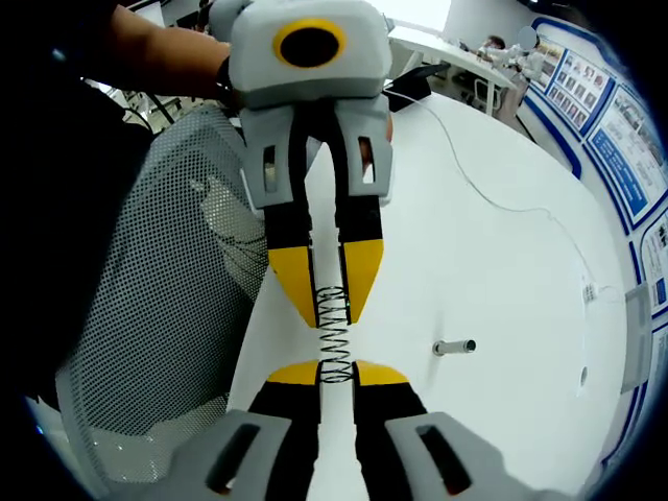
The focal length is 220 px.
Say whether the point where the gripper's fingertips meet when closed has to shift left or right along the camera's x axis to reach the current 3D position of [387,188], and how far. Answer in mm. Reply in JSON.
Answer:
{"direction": "right", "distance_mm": 21}

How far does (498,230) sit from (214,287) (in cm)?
38.7

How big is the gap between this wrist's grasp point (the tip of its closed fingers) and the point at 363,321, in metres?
0.088

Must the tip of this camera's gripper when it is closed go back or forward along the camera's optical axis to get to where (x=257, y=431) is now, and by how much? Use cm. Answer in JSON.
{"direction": "back", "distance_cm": 8.0}

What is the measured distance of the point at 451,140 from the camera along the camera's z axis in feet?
1.146

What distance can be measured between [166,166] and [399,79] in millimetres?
401

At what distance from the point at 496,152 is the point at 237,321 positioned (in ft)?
1.906

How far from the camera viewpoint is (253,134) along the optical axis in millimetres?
99

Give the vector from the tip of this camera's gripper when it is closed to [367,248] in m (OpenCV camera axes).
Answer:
(0.011, -0.066, -0.016)

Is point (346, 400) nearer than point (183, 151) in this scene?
No

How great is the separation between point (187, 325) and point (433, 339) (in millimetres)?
255

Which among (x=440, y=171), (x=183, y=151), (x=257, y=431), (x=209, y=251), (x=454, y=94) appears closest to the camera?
(x=257, y=431)

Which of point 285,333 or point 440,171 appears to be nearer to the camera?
point 285,333

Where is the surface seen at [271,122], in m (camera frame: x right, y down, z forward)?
(-0.036, -0.072, 0.098)

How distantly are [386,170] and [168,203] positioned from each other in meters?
0.180

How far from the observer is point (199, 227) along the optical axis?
0.601 ft

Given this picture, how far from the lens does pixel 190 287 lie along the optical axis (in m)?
0.182

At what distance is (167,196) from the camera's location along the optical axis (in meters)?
0.146

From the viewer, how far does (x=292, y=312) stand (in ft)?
0.695

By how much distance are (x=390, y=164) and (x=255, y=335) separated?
0.635 ft

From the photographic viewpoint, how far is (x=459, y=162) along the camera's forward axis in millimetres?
321

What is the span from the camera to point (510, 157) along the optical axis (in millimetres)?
359

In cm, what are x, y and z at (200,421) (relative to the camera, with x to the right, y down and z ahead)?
(-16.2, 19.5, 16.6)

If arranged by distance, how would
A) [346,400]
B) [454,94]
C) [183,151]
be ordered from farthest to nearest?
1. [454,94]
2. [346,400]
3. [183,151]

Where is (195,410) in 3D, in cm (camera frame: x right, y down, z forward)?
(-16.6, 18.0, 16.8)

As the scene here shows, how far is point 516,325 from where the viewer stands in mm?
209

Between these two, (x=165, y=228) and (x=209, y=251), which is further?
(x=209, y=251)
